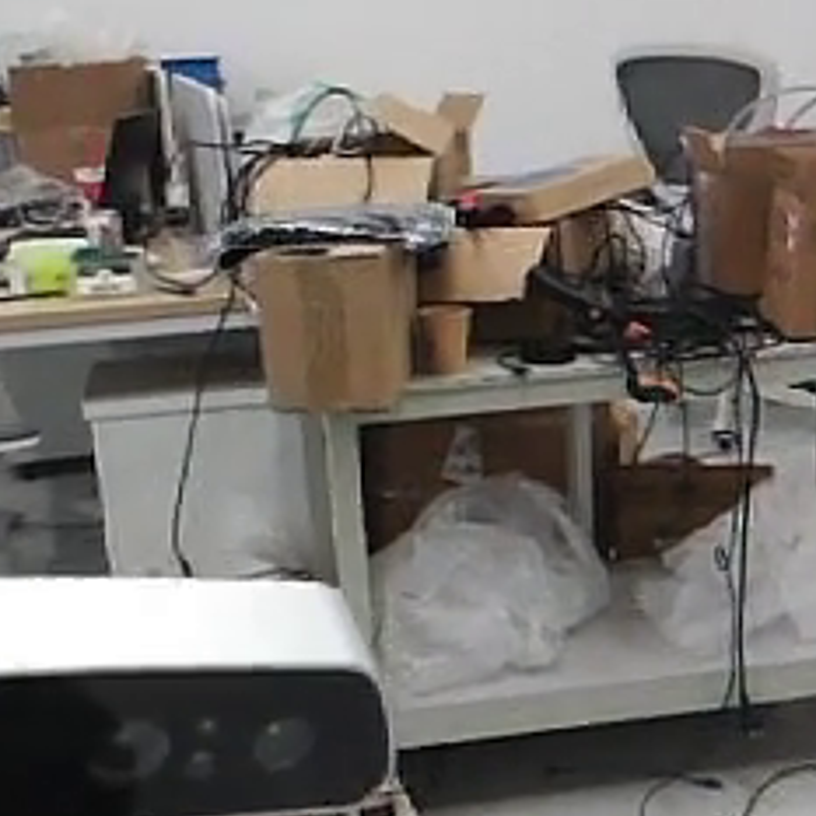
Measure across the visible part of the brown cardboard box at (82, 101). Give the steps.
Physical span ≈ 19.2 cm
Edge pixels: (82, 64), (82, 166)
Apparent span = 166 - 64 = 102 px
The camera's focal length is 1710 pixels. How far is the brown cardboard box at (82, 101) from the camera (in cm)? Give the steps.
Depth = focal length × physical span / apparent span = 1710 × 19.2 / 102 = 321.9 cm
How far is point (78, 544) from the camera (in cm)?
338.8
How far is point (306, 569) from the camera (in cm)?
278.7
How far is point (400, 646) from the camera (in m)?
2.51
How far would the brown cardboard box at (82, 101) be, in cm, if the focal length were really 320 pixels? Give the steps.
Depth = focal length × physical span / apparent span = 320 × 19.2 / 102 = 60.2 cm
